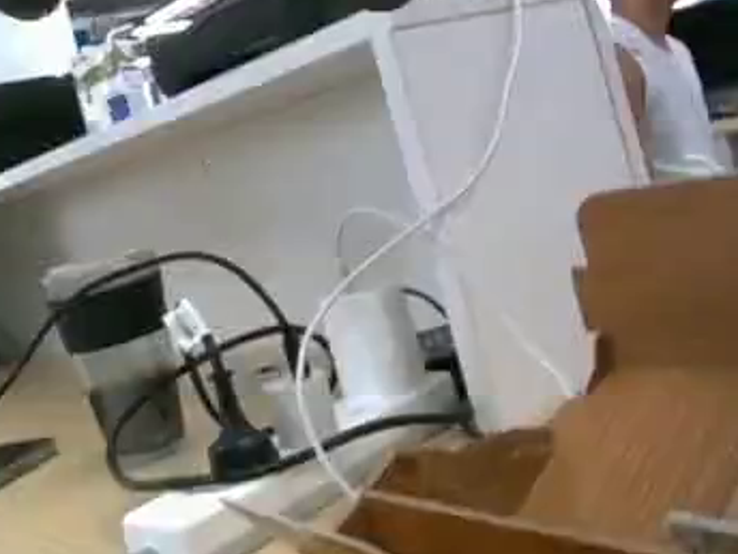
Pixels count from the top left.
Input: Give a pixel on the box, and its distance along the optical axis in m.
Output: (625, 490), 0.283 metres
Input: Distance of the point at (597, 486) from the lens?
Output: 0.290 metres
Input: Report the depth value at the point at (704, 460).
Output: 0.281 metres
